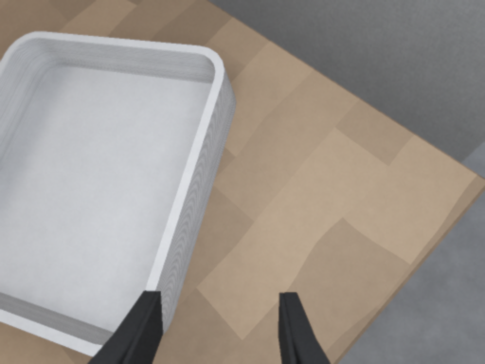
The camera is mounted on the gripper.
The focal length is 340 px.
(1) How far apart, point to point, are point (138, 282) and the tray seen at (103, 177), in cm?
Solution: 8.0 cm
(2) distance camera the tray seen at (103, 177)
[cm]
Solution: 24.5 cm
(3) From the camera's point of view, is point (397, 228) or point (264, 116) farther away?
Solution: point (264, 116)
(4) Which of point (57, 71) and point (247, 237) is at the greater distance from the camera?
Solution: point (57, 71)
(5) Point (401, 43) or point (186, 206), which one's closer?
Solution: point (186, 206)
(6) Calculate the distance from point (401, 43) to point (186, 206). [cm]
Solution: 53.3 cm
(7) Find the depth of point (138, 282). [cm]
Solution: 21.6 cm
